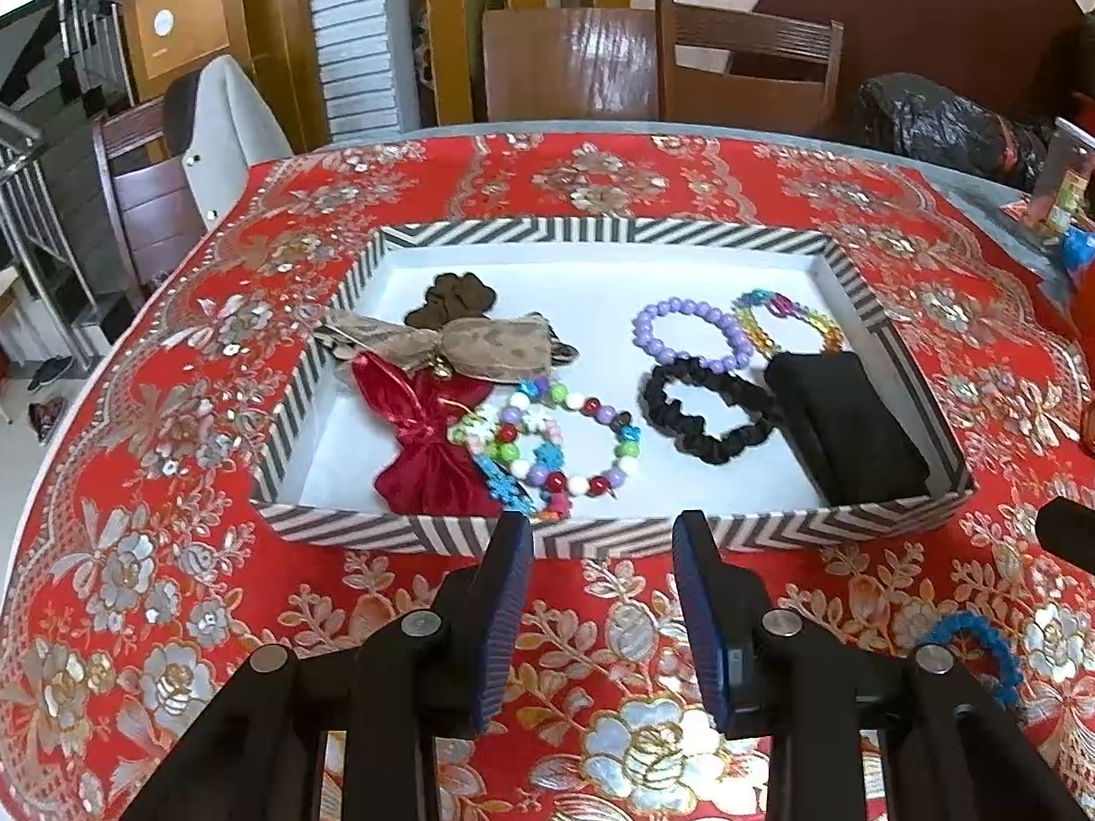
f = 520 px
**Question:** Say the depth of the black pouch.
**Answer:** 22.9cm.

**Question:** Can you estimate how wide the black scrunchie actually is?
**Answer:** 6.9cm.

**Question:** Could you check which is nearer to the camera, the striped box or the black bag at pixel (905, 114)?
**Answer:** The striped box.

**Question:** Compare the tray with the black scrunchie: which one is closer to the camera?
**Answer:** The black scrunchie.

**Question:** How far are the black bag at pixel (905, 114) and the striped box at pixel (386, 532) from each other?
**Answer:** 96.0cm.

